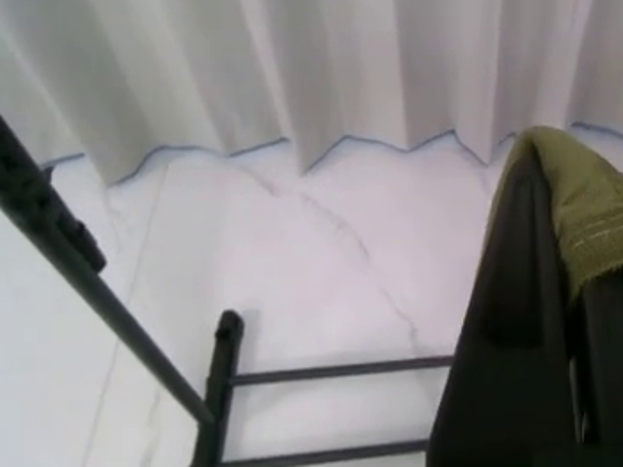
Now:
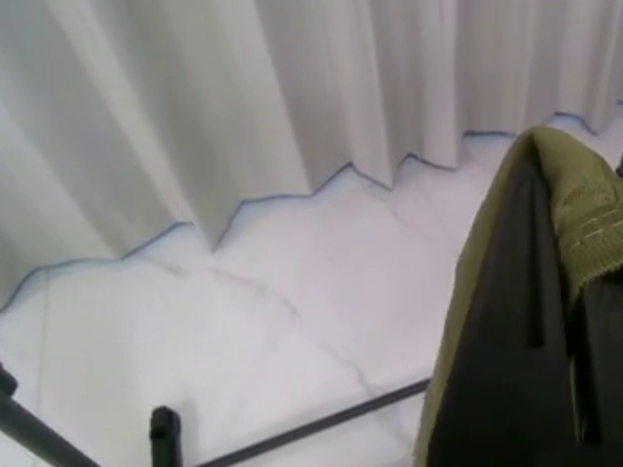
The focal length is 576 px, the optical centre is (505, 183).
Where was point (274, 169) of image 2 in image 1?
[375, 116]
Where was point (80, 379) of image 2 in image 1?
[171, 265]
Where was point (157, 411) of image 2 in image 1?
[226, 313]
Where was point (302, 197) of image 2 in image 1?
[398, 150]
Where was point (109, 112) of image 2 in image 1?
[243, 30]
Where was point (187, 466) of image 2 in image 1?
[241, 370]
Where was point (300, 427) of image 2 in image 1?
[346, 364]
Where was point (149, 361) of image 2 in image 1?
[231, 266]
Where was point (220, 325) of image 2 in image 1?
[298, 250]
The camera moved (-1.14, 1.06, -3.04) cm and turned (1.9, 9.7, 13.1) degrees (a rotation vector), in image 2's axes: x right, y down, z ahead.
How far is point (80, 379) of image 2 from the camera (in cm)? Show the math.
In image 1: (171, 265)
Lens distortion: too large to triangulate
Depth by eye: about 102.3 cm
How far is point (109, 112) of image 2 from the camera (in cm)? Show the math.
In image 1: (243, 30)
Lens distortion: too large to triangulate
Depth by eye: about 103.9 cm
